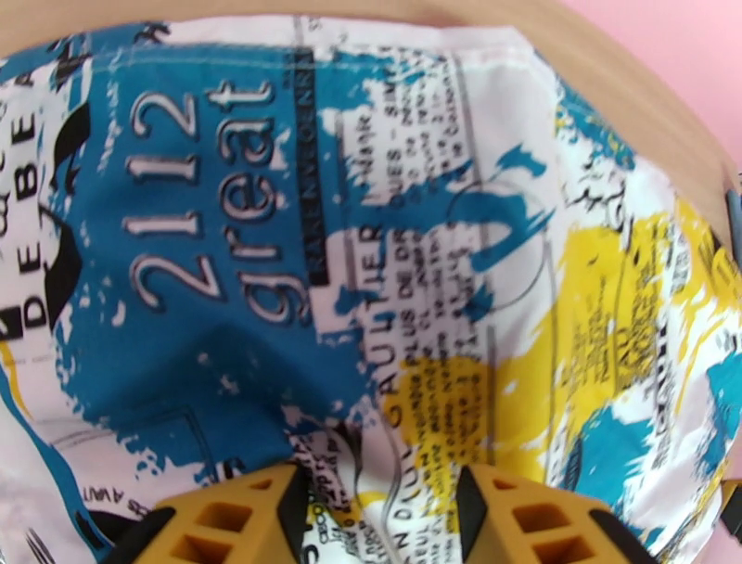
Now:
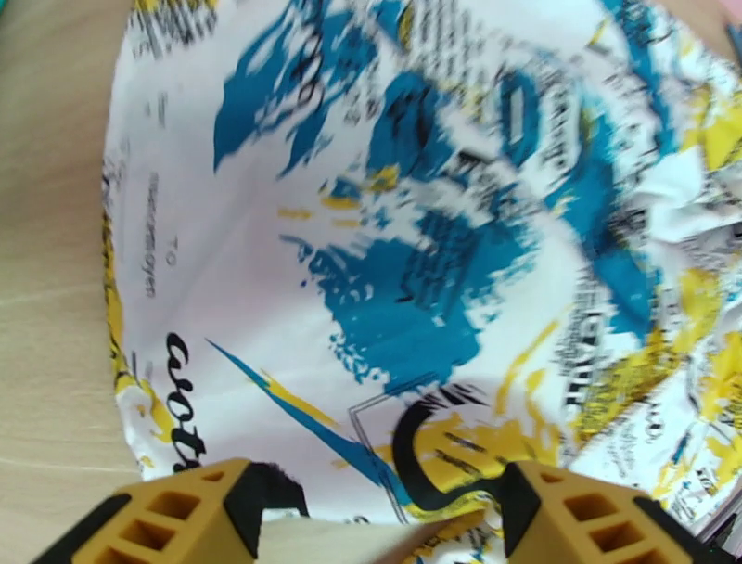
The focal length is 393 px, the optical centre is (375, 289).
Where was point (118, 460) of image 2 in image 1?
out of view
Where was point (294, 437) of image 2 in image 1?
out of view
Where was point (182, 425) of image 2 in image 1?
out of view
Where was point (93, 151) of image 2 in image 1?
out of view
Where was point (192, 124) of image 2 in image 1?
out of view
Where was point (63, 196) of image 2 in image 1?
out of view
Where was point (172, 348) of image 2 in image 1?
out of view
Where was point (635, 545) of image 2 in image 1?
on the gripper
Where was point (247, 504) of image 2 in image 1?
on the gripper
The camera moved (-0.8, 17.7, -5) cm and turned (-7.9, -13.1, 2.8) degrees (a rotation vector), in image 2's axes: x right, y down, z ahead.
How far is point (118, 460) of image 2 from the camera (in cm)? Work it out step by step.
Same point in image 1: out of view, so can't triangulate
Depth ≈ 14.2 cm
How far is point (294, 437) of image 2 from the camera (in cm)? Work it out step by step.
Same point in image 1: out of view, so can't triangulate
Depth ≈ 15.8 cm
